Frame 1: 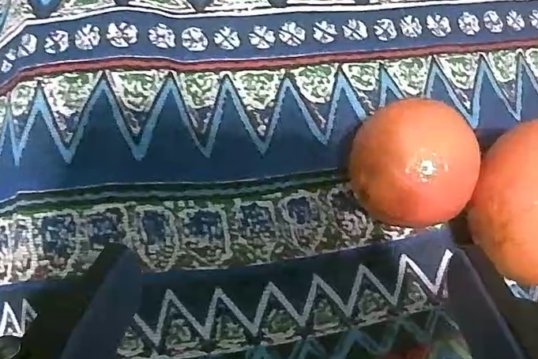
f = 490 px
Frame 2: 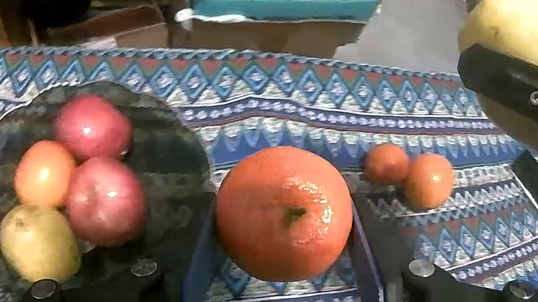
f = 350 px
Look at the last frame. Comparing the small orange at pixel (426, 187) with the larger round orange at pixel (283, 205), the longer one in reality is the small orange.
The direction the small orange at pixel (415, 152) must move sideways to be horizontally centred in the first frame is left.
